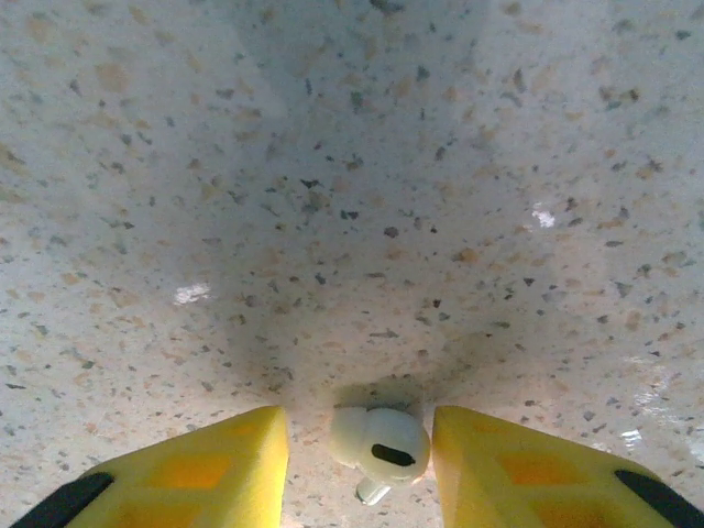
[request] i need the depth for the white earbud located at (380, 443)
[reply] approximately 3.5 inches
